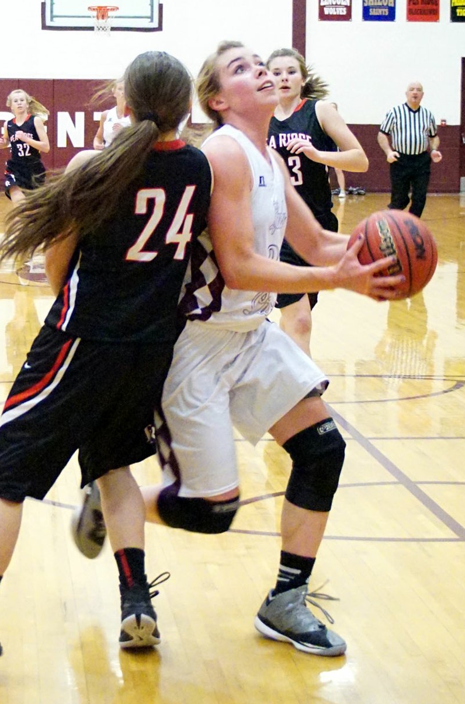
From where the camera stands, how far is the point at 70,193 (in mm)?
2441

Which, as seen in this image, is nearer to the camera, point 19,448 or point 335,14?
point 19,448

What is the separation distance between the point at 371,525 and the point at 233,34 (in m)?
16.1

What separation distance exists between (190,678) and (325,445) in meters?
0.69

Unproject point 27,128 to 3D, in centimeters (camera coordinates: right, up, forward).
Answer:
(-233, 254, 1187)

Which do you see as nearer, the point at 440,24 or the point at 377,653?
the point at 377,653

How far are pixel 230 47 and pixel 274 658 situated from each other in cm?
163

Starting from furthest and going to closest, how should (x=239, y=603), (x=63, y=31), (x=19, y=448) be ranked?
1. (x=63, y=31)
2. (x=239, y=603)
3. (x=19, y=448)

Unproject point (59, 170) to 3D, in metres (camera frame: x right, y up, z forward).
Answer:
(-0.43, 0.45, 2.62)

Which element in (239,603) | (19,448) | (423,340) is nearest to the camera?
(19,448)

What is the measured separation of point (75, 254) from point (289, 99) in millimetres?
3112

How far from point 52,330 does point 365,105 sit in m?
17.3

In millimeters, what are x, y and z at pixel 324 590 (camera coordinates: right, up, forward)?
(280, -726, 3190)

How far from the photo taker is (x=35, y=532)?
3681 mm

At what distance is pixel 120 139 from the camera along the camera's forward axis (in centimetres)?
247

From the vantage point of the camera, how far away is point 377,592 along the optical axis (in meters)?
3.16

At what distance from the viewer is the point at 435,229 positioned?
45.0 feet

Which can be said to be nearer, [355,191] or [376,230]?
[376,230]

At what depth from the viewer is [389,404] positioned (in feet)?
18.0

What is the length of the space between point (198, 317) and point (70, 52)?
16765 millimetres

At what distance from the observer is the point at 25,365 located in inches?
102

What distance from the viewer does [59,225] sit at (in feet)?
8.09

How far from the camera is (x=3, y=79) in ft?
60.2
